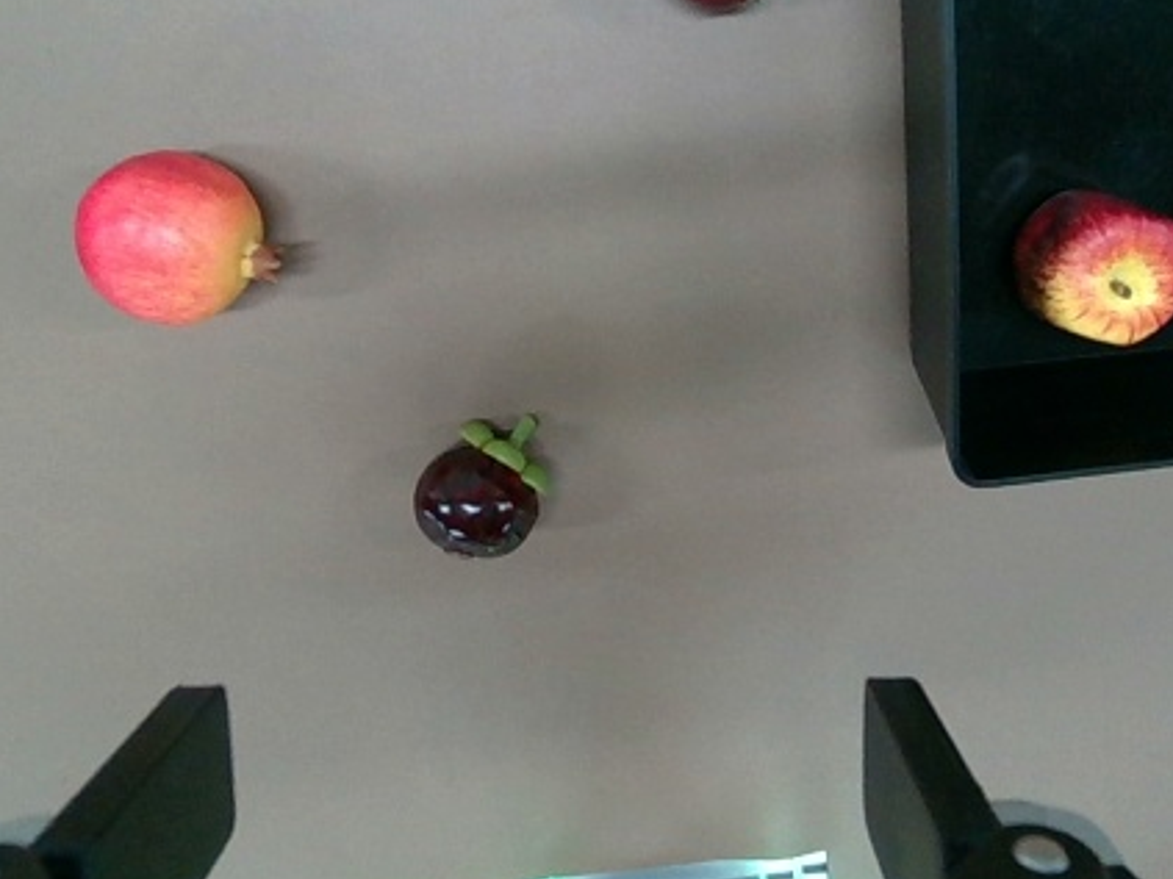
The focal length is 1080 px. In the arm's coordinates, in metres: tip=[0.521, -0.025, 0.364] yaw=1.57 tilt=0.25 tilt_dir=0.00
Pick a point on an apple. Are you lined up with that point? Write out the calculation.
Apple: pixel (1102, 267)
Spot straight below the gripper: (596, 171)
Offset right in the picture ≈ 0.219 m
Offset up in the picture ≈ -0.032 m
Picture right, in the arm's axes = (cos(yaw), sin(yaw)) = (cos(1.57), sin(1.57)) = (0.001, 1.000)
Picture up, in the arm's axes = (-sin(yaw), cos(yaw)) = (-1.000, 0.001)
Move = offset right × picture right + offset up × picture up = 0.219 × (0.001, 1.000) + (-0.032) × (-1.000, 0.001) = (0.032, 0.219) m
Target = tip + move = (0.521, -0.025) + (0.032, 0.219) = (0.553, 0.194) m
Distance to move = √(0.032² + 0.219²) = 0.221 m
Lined up (within 0.02 m)? 0.221 ≥ 0.02, so no
